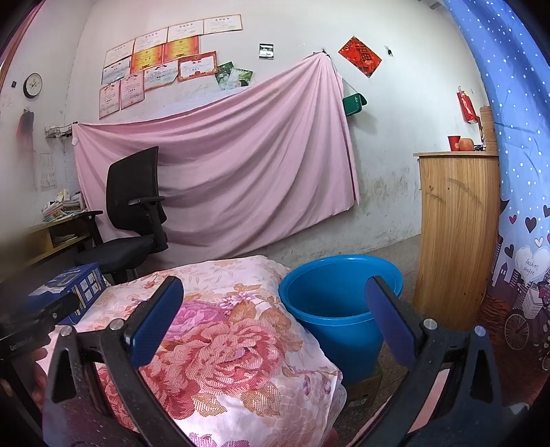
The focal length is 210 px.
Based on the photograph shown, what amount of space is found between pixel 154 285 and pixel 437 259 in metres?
0.99

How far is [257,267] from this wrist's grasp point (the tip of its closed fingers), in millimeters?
362

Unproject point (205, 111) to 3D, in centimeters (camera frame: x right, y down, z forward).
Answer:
(-40.0, -65.5, 112.5)

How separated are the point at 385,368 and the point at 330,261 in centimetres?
51.0

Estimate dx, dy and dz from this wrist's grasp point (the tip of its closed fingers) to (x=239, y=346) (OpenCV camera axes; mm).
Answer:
(-40, 118, 90)

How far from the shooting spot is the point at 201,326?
0.875 ft

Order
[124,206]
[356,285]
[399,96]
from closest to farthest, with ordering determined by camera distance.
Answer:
[356,285] < [124,206] < [399,96]

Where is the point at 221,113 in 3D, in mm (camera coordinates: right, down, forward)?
(-302, -643, 1151)

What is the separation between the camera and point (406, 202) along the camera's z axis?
4.997ft

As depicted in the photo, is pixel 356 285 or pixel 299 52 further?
pixel 299 52

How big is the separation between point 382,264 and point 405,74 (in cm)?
198.0

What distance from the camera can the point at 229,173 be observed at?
1213 millimetres

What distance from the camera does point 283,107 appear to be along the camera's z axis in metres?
1.21

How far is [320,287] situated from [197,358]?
404mm

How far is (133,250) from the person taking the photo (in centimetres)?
74.7

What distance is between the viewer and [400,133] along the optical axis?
141.2 centimetres

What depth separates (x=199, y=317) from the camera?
291mm

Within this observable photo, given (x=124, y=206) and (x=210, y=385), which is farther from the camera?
(x=124, y=206)

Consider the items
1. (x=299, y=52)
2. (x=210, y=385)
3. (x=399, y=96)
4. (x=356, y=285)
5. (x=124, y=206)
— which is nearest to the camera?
(x=210, y=385)

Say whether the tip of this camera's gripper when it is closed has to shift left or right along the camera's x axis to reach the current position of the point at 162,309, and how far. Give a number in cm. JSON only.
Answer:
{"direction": "left", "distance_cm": 5.1}

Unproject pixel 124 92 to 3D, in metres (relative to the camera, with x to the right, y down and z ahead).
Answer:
(-1.058, -0.910, 1.034)

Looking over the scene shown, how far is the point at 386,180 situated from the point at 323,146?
619 mm

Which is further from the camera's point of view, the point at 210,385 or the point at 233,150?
the point at 233,150

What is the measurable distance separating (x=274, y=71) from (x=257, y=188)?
2.740 feet

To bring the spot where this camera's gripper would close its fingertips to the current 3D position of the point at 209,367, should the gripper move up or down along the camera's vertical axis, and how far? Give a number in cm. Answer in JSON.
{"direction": "down", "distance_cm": 12.6}

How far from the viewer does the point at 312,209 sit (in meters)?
1.33

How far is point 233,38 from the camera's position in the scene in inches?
43.01
